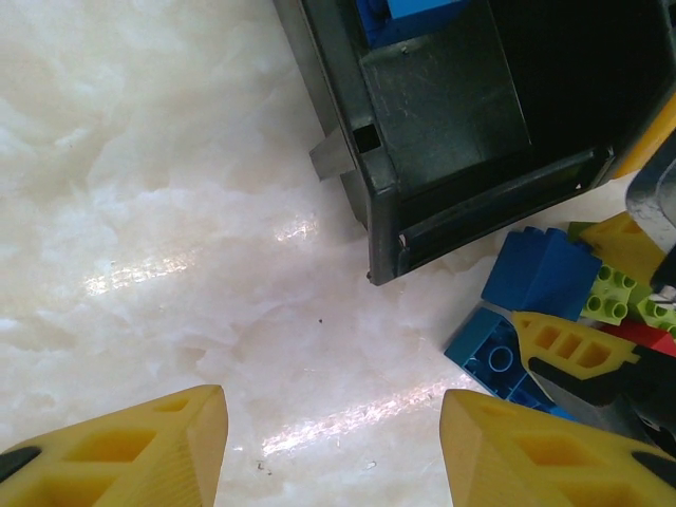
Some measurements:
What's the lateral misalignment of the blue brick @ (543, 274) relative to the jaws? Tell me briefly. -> Maybe 9.6 cm to the right.
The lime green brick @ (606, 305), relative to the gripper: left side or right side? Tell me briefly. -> Should be right.
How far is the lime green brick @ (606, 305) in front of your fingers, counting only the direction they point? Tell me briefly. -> The lime green brick @ (606, 305): 11.1 cm.
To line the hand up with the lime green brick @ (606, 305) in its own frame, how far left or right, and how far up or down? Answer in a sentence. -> Shift 14.0 cm to the right and 4.3 cm down.
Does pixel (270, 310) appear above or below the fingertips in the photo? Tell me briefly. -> Pixel (270, 310) appears above the fingertips in the photo.
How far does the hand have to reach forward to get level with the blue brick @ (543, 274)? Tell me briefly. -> Something like 9.9 cm.
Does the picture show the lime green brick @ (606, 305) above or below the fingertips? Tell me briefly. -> In the picture, the lime green brick @ (606, 305) is above the fingertips.
